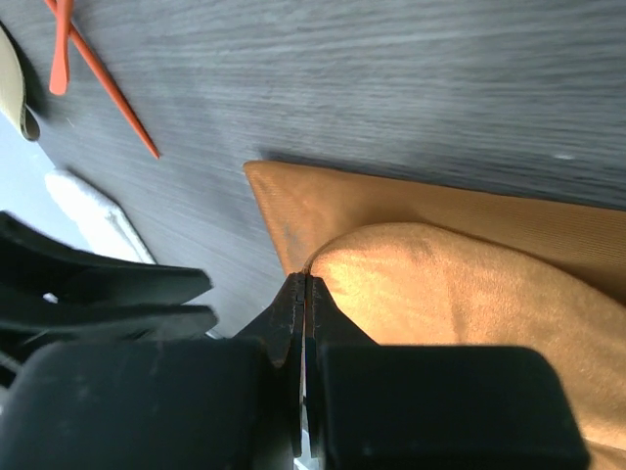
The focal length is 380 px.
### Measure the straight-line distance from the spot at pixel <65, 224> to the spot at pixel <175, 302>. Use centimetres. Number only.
57.2

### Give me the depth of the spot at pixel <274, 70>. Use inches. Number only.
6.1

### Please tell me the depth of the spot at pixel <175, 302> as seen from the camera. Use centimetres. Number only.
25.0

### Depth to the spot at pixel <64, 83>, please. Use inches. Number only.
11.0

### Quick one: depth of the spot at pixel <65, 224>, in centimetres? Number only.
68.9

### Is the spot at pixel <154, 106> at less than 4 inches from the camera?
no

